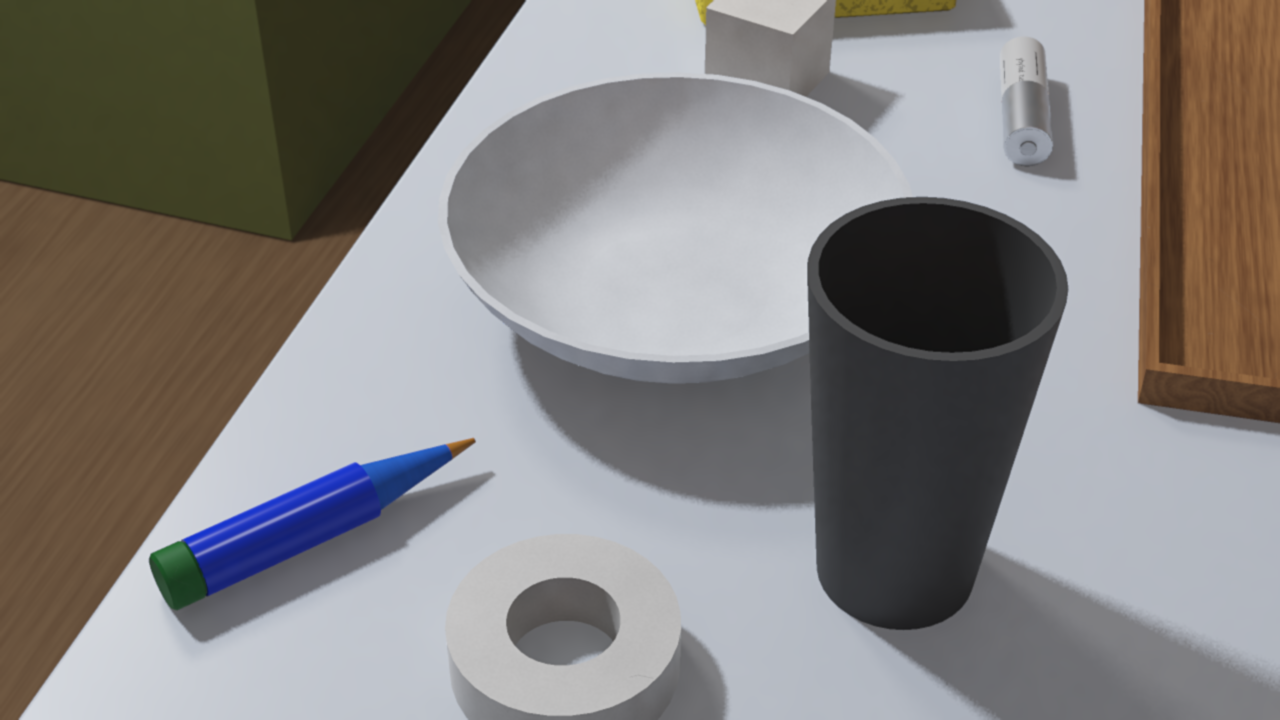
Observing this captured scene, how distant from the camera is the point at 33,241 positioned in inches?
75.48

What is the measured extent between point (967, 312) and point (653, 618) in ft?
0.402

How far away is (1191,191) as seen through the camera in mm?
691

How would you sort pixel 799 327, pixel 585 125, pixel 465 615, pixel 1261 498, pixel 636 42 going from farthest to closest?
pixel 636 42 > pixel 585 125 > pixel 799 327 > pixel 1261 498 > pixel 465 615

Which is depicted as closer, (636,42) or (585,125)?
(585,125)

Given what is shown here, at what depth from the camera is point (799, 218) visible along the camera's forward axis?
26.20 inches

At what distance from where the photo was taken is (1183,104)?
735 millimetres

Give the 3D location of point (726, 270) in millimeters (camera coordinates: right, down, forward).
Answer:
(31, -32, 654)

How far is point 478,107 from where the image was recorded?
0.737 metres

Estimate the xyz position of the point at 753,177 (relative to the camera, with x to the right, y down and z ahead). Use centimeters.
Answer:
(4.2, -6.7, 67.9)

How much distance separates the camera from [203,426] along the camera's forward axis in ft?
5.614

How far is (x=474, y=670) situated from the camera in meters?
0.501

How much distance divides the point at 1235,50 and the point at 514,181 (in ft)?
1.037

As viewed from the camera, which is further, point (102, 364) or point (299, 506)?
point (102, 364)

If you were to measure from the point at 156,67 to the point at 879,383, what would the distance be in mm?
1484

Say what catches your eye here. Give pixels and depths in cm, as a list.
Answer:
- bowl (658, 220): 67.5 cm
- cup (915, 410): 46.8 cm

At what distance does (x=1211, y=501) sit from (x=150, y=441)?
4.216 ft

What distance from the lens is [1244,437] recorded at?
0.597 m
